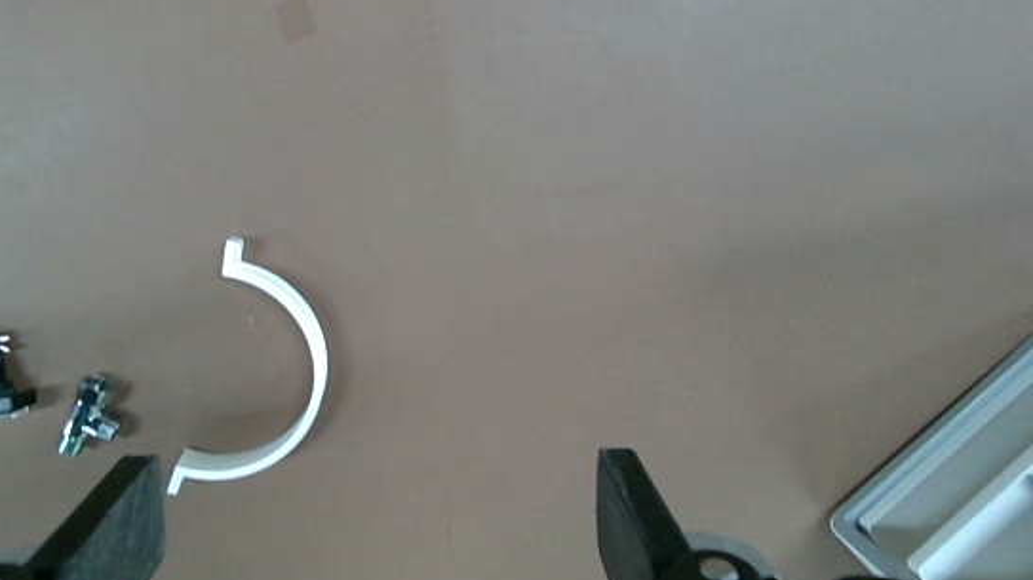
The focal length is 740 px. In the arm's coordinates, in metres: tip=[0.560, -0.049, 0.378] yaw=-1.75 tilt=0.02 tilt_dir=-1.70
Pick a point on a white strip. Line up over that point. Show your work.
White strip: at (198, 466)
Spot straight below the gripper: (405, 230)
Gap right in the image: about -0.155 m
Gap up in the image: about -0.170 m
Image right, in the arm's axes = (cos(yaw), sin(yaw)) = (cos(-1.75), sin(-1.75)) = (-0.178, -0.984)
Image up, in the arm's axes = (-sin(yaw), cos(yaw)) = (0.984, -0.178)
Move = gap right * image right + gap up * image up = -0.155 * (-0.178, -0.984) + (-0.170) * (0.984, -0.178) = (-0.140, 0.183) m
New position = tip + move = (0.560, -0.049) + (-0.140, 0.183) = (0.420, 0.134) m
Length of the move = sqrt((-0.140)^2 + 0.183^2) = 0.230 m
Lined up before moving (within 0.02 m)? 0.230 >= 0.02, so no
